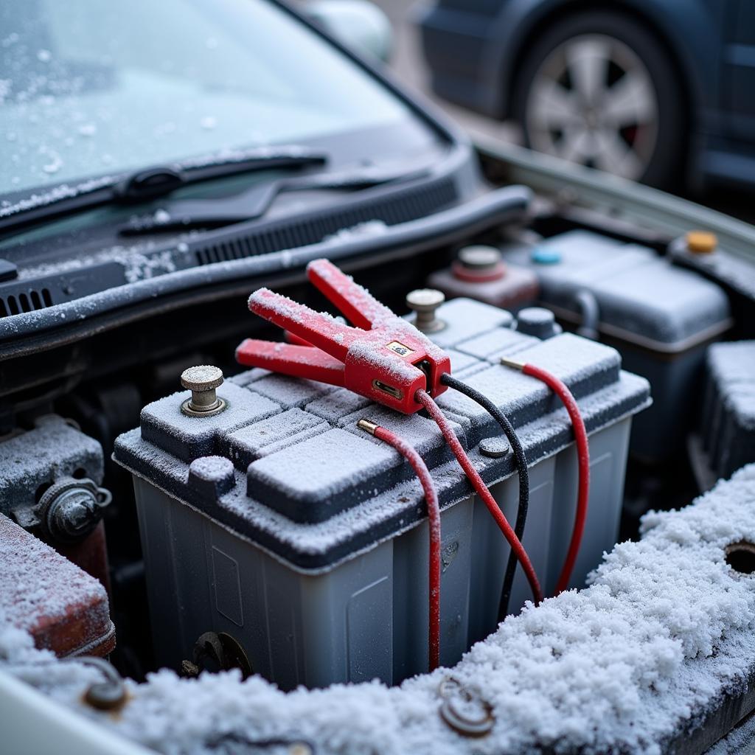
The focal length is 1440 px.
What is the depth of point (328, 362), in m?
0.809
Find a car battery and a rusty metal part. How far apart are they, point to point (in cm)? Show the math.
Car battery: pixel (359, 510), depth: about 73.3 cm
Rusty metal part: pixel (217, 655), depth: about 79.8 cm
Gap across the image: about 11.8 cm
Depth gap = 79.8 - 73.3 = 6.5 cm
Distance = sqrt(gap across the image^2 + depth gap^2) = sqrt(11.8^2 + 6.5^2) = 13.5 cm
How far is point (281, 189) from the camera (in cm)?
101.8
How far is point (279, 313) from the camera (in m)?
0.815
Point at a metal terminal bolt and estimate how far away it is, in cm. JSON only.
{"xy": [202, 390], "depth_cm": 78.6}
